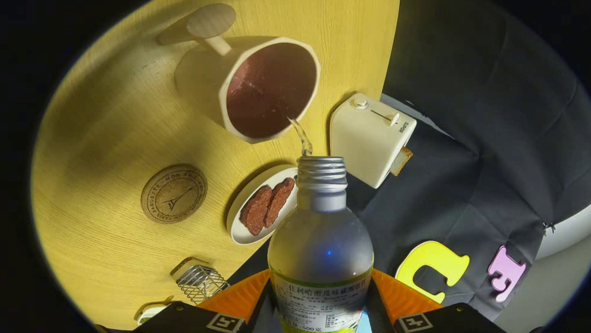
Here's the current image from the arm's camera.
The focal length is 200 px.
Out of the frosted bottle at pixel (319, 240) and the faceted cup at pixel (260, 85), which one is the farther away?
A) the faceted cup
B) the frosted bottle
A) the faceted cup
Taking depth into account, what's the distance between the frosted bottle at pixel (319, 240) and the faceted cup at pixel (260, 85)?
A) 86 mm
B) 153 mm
B) 153 mm
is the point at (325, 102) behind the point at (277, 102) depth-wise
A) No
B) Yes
B) Yes
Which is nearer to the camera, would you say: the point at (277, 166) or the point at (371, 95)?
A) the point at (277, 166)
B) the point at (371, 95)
A) the point at (277, 166)
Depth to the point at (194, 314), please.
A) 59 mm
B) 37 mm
A) 59 mm
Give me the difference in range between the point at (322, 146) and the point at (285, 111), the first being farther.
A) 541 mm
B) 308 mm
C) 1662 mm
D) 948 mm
B) 308 mm
